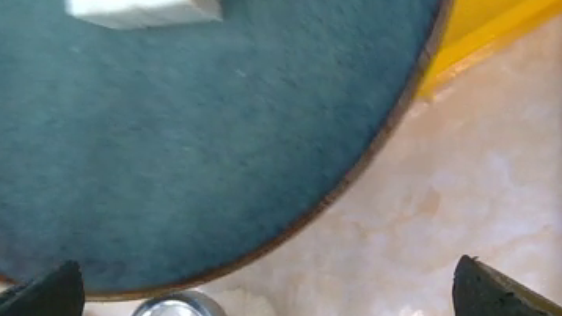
Prompt: what sideways move puts the gripper in line with the dark teal plate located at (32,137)? Round it. Use a full sentence.
Response: Seen from the wrist camera, the dark teal plate is offset from the fingertips by 3 inches left.

Prompt: how far forward along the gripper's pointing direction is the dark teal plate relative to the finger tips
Round it. Use a full sentence.
Response: In the pointing direction, the distance still to close between the jaws and the dark teal plate is 2 inches.

